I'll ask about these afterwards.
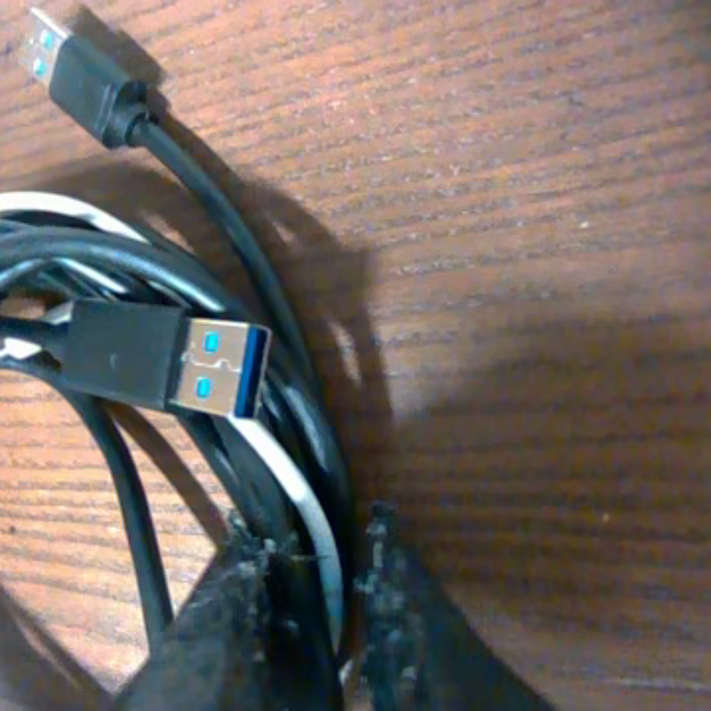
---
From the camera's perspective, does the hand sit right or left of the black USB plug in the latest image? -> right
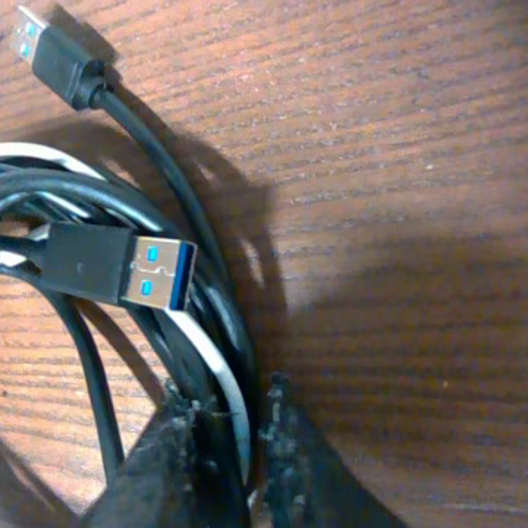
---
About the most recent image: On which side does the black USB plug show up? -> left
